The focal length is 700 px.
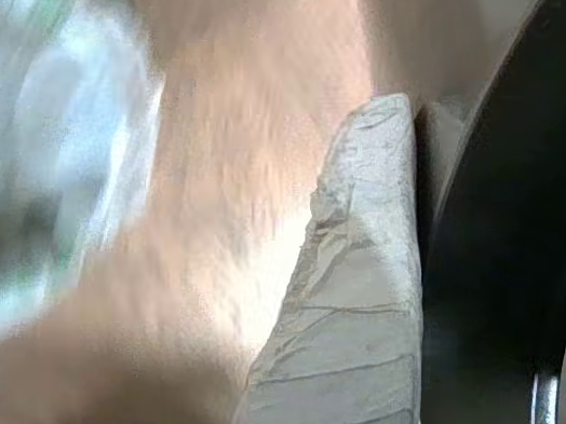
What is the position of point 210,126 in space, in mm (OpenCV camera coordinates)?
(-68, -84, 702)

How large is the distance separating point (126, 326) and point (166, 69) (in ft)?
0.85

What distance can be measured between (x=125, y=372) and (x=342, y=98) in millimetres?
352

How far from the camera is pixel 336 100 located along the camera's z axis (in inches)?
28.32

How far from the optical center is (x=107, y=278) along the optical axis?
72.3 centimetres

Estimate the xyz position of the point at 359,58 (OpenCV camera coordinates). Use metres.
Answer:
(0.078, -0.158, 0.711)

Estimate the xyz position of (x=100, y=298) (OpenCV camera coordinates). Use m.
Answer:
(-0.170, 0.081, 0.728)

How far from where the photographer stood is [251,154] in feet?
2.36

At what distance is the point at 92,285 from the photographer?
28.40 inches

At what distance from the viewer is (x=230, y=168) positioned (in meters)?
0.72

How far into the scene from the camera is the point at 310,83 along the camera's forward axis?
2.332 feet

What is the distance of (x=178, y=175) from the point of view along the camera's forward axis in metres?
0.71

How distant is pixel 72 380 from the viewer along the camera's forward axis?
74.7cm

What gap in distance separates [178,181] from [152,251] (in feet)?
0.24

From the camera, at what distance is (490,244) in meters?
0.11
